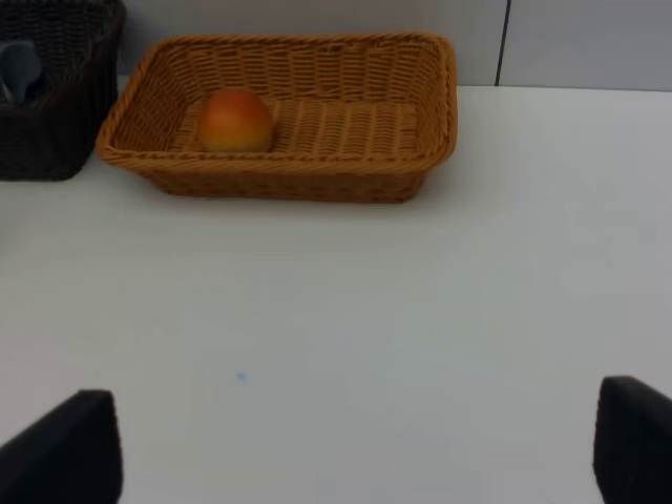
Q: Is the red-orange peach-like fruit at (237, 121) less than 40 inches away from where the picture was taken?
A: yes
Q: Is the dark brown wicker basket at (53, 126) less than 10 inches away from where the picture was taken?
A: no
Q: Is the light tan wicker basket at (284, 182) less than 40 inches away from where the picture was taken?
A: yes
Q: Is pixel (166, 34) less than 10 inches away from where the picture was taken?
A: no
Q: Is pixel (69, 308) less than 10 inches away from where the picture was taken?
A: no
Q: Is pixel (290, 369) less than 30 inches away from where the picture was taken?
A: yes
